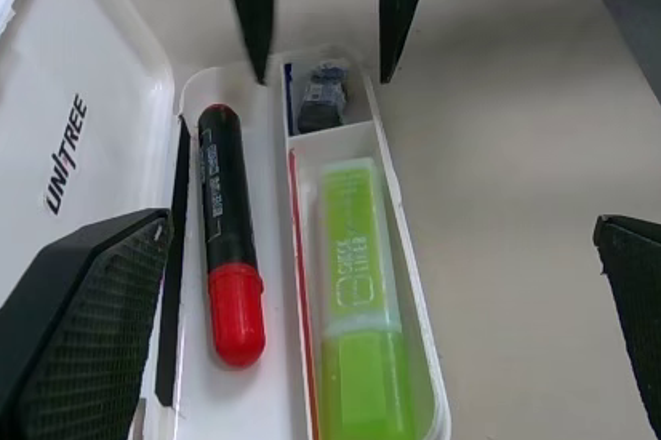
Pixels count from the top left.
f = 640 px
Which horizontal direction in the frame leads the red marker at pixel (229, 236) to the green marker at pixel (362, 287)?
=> Right.
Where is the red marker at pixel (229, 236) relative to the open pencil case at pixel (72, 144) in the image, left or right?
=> Right.
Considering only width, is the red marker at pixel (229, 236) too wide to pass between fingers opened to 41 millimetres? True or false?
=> False.
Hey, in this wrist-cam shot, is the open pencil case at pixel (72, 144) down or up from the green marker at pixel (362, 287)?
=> Up.
